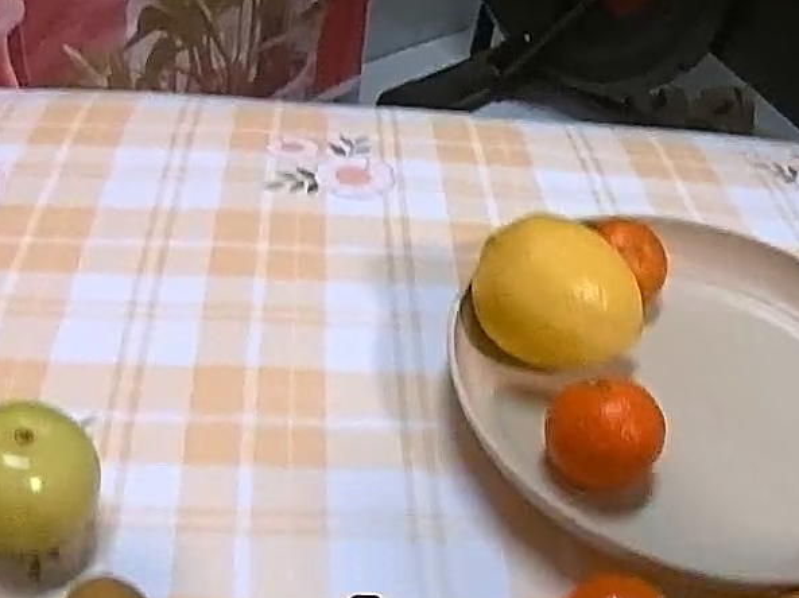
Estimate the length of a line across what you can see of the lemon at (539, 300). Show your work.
True span ~ 5.8 cm
Opposite edges: (483, 329), (623, 259)
Apparent span = sqrt((623 - 483)**2 + (329 - 259)**2) = 157 px
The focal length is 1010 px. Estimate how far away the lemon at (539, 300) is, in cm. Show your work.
Depth = focal length * true span / apparent span = 1010 * 5.8 / 157 = 37.3 cm
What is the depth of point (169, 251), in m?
0.409
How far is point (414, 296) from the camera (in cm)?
41.3
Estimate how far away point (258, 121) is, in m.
0.504
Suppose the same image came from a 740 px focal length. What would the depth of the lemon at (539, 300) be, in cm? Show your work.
Depth = focal length * true span / apparent span = 740 * 5.8 / 157 = 27.3 cm
